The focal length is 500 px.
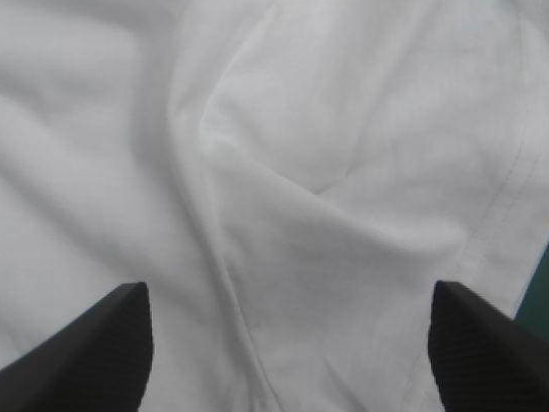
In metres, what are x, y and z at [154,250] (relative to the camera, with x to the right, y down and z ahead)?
(-0.049, 0.018, 0.209)

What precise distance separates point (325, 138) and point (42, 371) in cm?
12.9

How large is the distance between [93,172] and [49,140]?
0.023 m

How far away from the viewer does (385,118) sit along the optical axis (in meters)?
0.181

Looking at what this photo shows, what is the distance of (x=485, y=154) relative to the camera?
177 millimetres

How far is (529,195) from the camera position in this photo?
17.6 centimetres

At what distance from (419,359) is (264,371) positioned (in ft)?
0.202

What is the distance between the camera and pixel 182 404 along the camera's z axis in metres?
0.218

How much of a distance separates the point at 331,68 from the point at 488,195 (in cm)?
7.2

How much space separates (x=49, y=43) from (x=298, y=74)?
0.335 ft

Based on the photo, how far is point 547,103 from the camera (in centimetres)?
17.0

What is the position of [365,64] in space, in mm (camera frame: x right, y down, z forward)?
(33, -51, 180)

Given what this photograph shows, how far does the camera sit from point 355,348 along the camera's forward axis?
199mm

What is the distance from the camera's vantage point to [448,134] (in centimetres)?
17.8

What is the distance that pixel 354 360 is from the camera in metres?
0.200

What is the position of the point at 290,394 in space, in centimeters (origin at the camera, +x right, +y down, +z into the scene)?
(0.7, 7.6, 20.8)

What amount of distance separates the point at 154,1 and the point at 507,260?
0.162m

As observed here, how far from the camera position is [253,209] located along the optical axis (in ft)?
0.648
